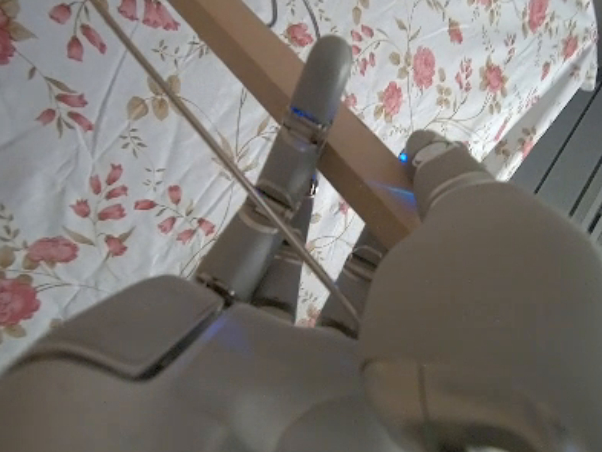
[request] Determine whether the spot at (521,131) or the spot at (369,120) is closer to the camera. Answer in a sentence.
[reply] The spot at (369,120) is the nearer one.
[request] Camera-to-spot at (452,81) range? Answer in a sentence.
[reply] It's roughly 65.5 centimetres from the lens.
[request] Can you tell how far the spot at (52,66) is from the camera? Tell me briefly.
[reply] Maybe 39.3 centimetres.
[request] What's the range from the camera to the spot at (259,141)? Answer in a sentence.
[reply] I'd say 50.7 centimetres.
[request] Which is the far one, the spot at (170,114) or the spot at (546,189)? Tell me briefly.
[reply] Farther: the spot at (546,189)
